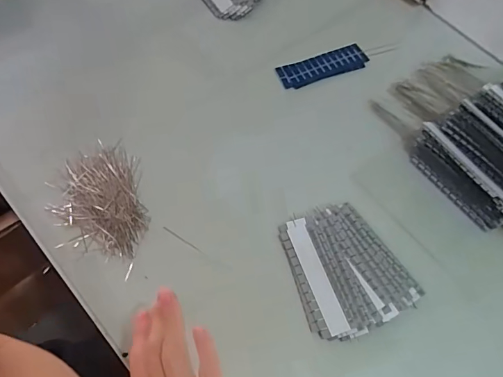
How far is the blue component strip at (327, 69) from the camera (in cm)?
57.4
